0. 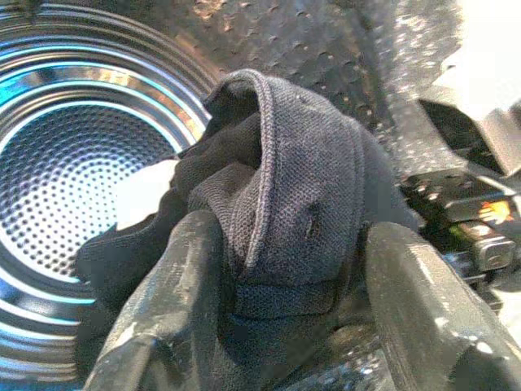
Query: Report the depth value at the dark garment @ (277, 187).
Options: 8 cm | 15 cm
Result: 8 cm
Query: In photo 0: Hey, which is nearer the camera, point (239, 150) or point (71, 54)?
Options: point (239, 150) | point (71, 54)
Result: point (239, 150)
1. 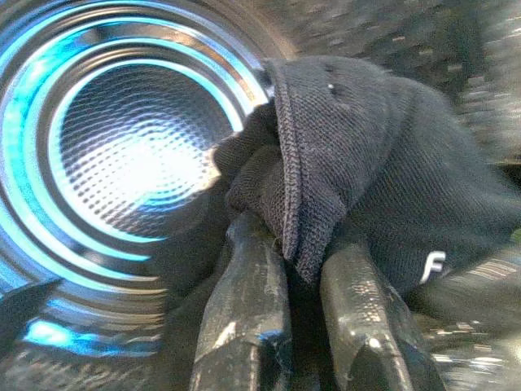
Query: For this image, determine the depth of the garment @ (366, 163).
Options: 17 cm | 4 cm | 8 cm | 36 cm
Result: 8 cm
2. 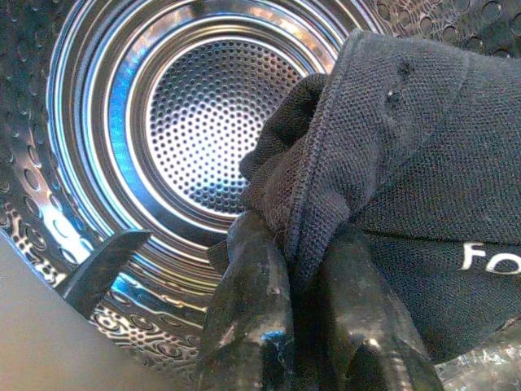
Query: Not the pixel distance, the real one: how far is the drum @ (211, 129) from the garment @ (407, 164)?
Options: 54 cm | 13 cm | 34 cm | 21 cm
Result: 54 cm
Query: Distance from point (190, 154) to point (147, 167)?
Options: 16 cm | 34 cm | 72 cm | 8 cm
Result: 8 cm
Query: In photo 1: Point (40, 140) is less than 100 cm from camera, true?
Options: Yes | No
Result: Yes
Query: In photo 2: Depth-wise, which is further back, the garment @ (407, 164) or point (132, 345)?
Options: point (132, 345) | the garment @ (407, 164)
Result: point (132, 345)
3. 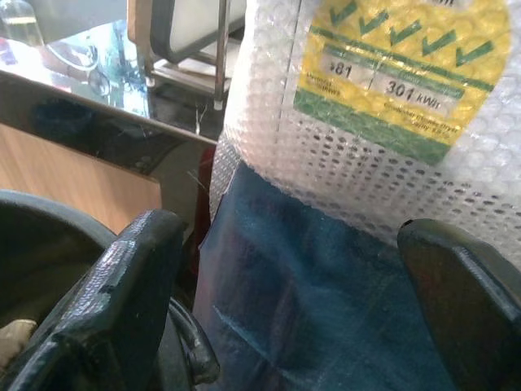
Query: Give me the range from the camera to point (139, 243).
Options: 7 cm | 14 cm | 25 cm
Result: 7 cm
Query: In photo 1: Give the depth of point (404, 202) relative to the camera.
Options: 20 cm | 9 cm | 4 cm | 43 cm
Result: 9 cm
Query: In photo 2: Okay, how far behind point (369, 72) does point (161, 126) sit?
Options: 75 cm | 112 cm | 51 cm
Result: 51 cm
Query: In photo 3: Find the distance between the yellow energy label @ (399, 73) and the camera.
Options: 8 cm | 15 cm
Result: 15 cm
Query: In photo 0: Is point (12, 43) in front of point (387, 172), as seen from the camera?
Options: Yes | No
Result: No
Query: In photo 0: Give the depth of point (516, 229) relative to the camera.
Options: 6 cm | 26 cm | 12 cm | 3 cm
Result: 12 cm
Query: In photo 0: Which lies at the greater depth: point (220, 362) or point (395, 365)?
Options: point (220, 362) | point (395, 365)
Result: point (220, 362)
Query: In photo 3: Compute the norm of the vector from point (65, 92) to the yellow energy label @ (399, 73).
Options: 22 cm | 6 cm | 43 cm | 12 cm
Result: 43 cm
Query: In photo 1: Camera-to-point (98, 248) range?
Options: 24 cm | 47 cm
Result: 47 cm
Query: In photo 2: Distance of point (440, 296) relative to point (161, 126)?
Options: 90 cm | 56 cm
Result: 56 cm
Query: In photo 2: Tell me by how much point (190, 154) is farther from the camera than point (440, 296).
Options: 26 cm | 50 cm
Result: 50 cm
